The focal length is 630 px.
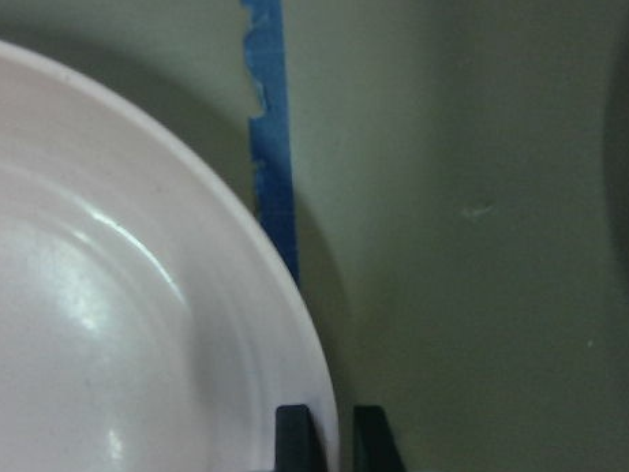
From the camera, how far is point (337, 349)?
168 mm

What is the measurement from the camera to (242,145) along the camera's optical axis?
0.512 feet

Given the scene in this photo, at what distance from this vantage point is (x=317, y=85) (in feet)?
0.51

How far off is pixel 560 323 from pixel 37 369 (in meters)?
0.14

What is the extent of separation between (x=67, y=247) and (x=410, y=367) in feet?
0.31

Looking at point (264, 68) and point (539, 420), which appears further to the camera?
point (539, 420)

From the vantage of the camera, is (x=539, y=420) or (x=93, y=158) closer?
(x=93, y=158)

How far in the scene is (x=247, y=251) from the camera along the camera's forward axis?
0.498 feet

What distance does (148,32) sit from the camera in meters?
0.15

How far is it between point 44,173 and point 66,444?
7.4 cm

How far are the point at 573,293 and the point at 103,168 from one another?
123 mm

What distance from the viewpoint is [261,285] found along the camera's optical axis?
0.507ft

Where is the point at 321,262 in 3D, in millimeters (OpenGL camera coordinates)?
(2, -7, -163)

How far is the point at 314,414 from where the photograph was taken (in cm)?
15.6

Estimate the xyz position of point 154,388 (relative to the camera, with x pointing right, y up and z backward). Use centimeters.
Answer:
(-4.3, -4.1, -16.8)

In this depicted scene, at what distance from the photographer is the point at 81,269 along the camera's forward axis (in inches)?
6.32

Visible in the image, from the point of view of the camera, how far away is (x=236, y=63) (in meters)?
0.15

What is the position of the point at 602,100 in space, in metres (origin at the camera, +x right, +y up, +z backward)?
(0.070, 0.033, -0.157)

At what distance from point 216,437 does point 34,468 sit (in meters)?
0.05
